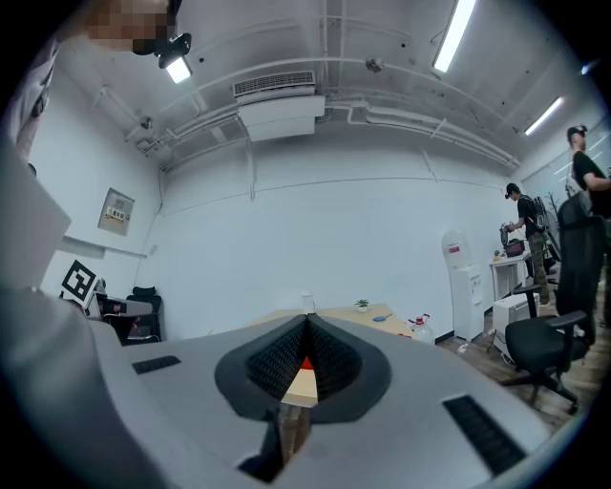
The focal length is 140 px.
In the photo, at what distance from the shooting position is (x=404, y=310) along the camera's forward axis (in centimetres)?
128.7

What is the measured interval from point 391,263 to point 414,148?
1986 millimetres

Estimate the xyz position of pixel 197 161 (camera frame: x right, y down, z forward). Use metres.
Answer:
(-1.814, -1.364, 1.884)

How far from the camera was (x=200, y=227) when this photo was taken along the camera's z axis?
1611mm

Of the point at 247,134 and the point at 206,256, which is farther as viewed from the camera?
the point at 247,134

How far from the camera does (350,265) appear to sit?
1.428 metres

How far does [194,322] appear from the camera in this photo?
1349mm

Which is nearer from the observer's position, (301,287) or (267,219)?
(301,287)

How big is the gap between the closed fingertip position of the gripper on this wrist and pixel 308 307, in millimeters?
966

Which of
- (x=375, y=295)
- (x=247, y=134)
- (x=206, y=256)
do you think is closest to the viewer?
(x=375, y=295)

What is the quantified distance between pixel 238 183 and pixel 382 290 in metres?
2.136

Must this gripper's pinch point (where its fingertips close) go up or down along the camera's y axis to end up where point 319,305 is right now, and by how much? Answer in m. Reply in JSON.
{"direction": "down", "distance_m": 0.553}

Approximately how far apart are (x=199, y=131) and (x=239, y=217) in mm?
1435

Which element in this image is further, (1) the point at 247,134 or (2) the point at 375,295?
(1) the point at 247,134

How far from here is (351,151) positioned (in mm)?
1764

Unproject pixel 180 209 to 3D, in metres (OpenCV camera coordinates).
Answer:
(-1.826, -0.496, 1.696)

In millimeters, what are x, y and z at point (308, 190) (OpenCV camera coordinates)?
(34, -625, 1643)

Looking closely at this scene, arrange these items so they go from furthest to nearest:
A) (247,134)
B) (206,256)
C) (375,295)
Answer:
(247,134), (206,256), (375,295)

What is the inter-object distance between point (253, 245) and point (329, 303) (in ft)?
3.273

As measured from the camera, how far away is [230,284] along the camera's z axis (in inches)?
56.68

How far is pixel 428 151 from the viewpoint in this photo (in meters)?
1.753

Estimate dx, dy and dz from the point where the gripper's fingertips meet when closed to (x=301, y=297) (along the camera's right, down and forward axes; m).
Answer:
(-0.040, 0.481, 1.274)

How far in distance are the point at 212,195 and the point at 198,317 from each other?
156.5 cm

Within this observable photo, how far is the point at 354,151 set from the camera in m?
1.764

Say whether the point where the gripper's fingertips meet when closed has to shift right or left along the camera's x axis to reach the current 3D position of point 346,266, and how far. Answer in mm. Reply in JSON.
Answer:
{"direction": "right", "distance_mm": 413}

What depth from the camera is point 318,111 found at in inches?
52.49

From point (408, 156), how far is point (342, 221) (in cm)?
160.0
